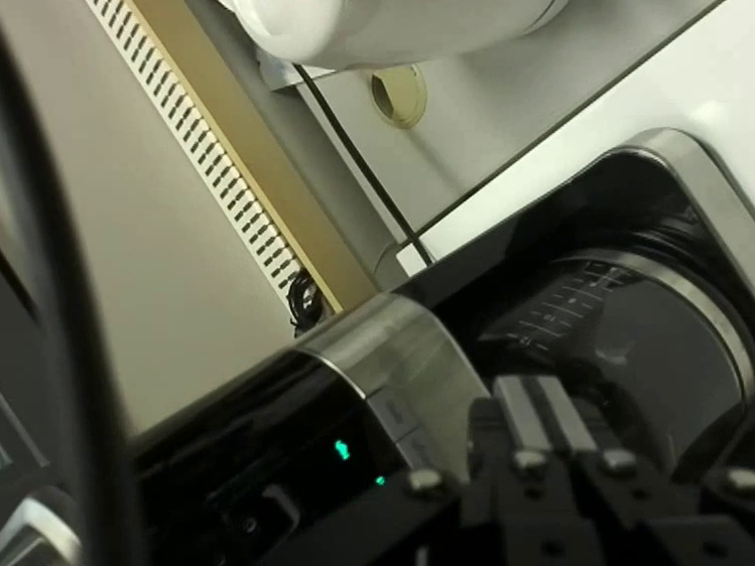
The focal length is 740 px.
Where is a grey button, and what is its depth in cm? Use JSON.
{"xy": [387, 405], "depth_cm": 23.2}
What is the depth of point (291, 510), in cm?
21.2
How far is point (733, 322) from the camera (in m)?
0.35
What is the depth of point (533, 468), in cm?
12.6
